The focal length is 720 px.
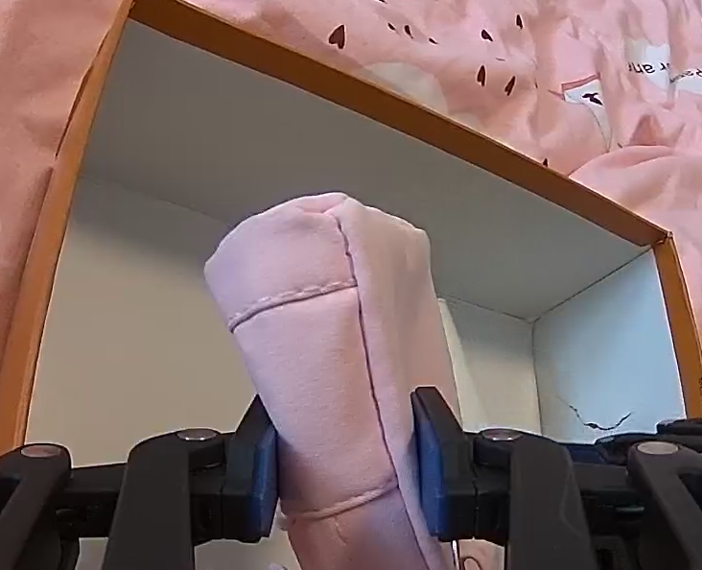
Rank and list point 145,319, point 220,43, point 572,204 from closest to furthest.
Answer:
point 220,43 < point 145,319 < point 572,204

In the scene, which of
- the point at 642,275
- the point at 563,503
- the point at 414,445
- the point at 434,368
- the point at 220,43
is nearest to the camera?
the point at 563,503

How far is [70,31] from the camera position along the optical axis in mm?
311

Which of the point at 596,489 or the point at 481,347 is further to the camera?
the point at 481,347

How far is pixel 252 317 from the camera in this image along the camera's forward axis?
0.127m

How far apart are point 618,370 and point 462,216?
12.4 cm

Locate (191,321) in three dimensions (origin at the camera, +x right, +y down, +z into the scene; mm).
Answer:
(-71, 17, 313)

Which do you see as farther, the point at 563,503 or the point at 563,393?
the point at 563,393

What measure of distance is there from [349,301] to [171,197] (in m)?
0.225

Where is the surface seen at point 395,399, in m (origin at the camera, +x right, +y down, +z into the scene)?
(0.008, 0.020, 0.124)

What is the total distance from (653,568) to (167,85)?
24.5 cm

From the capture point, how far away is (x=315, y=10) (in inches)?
15.64

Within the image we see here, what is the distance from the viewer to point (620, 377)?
1.196 feet

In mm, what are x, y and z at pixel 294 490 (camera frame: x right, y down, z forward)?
(-10, 37, 124)

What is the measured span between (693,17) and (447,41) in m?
0.700

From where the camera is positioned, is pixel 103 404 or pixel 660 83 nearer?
pixel 103 404

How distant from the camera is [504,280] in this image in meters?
0.394

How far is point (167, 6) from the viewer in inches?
9.21

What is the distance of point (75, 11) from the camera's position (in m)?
0.315

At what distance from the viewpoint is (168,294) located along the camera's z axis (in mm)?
312

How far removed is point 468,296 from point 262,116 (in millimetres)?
180

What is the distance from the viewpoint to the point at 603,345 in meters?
0.381

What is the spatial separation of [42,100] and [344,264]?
0.232m
